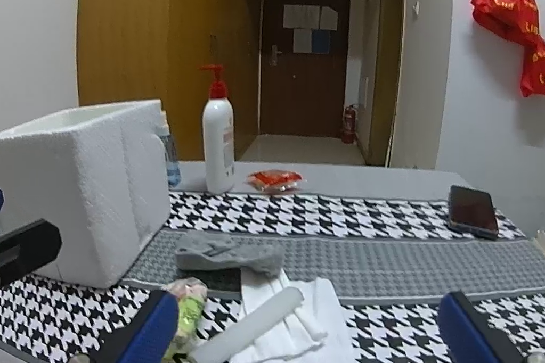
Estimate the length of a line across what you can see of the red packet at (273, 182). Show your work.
Physical size ≈ 9.0 cm
Endpoints: (248, 182), (301, 182)
Size in pixels = 301 - 248 = 53 px
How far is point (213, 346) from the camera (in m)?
0.22
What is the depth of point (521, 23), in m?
1.00
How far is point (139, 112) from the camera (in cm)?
31.6
